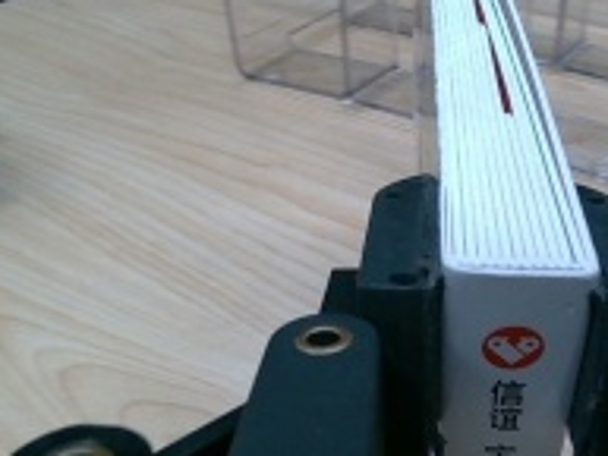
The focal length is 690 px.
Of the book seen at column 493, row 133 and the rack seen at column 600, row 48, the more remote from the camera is the rack.
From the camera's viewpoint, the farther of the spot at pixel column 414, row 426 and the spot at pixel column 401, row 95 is the spot at pixel column 401, row 95.
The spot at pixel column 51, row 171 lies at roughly thirty-six centimetres from the camera.
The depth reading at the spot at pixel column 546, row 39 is forty-one centimetres.
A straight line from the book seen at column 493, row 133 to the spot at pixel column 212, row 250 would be twenty-one centimetres long.
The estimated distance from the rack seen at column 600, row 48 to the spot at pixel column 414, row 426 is thirty-nine centimetres.
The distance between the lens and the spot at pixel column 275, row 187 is thirty-two centimetres.
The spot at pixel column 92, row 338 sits twenty-six centimetres from the camera.
